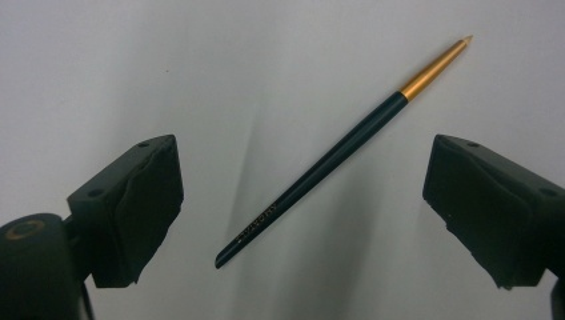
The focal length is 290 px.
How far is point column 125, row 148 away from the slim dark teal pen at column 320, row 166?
9.1 cm
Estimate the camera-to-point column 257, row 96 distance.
13.4 cm
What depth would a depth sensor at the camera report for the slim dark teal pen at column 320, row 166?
12.7 cm
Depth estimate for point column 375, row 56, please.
13.1 cm
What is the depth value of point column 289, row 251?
13.2 cm
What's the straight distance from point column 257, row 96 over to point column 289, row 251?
7.2 cm
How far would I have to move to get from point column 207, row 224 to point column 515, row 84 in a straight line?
15.3 cm
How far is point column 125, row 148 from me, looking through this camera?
13.6 cm
